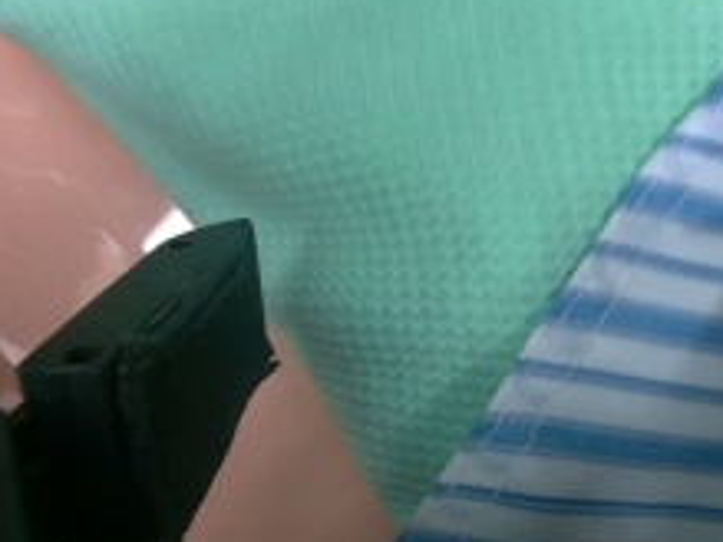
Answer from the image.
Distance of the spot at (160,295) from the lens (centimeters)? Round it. 8
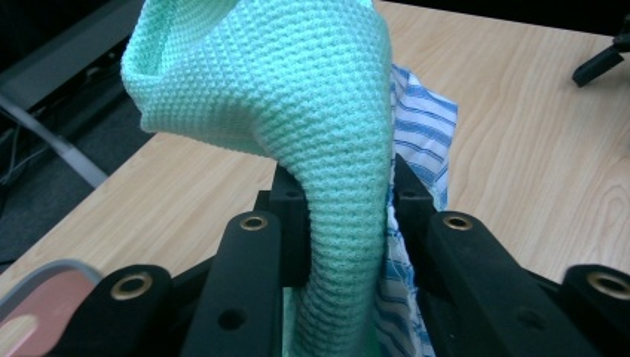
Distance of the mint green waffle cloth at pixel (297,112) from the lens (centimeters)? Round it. 8
